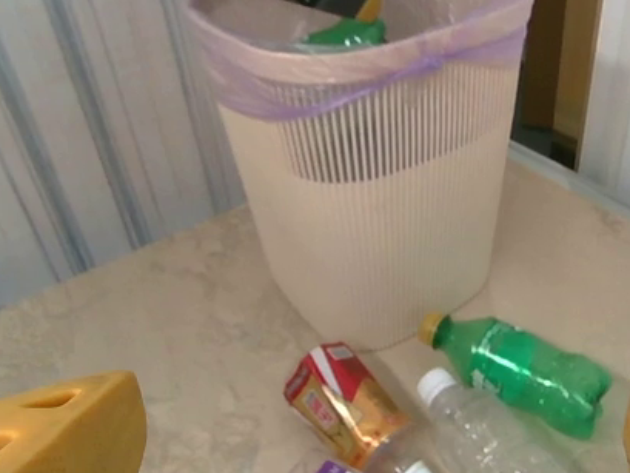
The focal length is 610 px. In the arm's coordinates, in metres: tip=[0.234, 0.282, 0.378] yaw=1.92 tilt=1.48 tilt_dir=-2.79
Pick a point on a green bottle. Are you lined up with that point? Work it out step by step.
Green bottle: at (546, 381)
Where the gripper would land if lowered vertically: below the picture
Gap right in the picture ~ 0.109 m
Gap up in the picture ~ 0.256 m
Picture right, in the arm's axes = (cos(yaw), sin(yaw)) = (cos(1.92), sin(1.92)) = (-0.342, 0.940)
Picture up, in the arm's axes = (-sin(yaw), cos(yaw)) = (-0.940, -0.342)
Move = gap right * picture right + gap up * picture up = 0.109 * (-0.342, 0.940) + 0.256 * (-0.940, -0.342) = (-0.278, 0.015) m
New position = tip + move = (0.234, 0.282) + (-0.278, 0.015) = (-0.044, 0.297) m
Distance to move = sqrt((-0.278)**2 + 0.015**2) = 0.278 m
Lined up (within 0.02 m)? 0.278 >= 0.02, so no
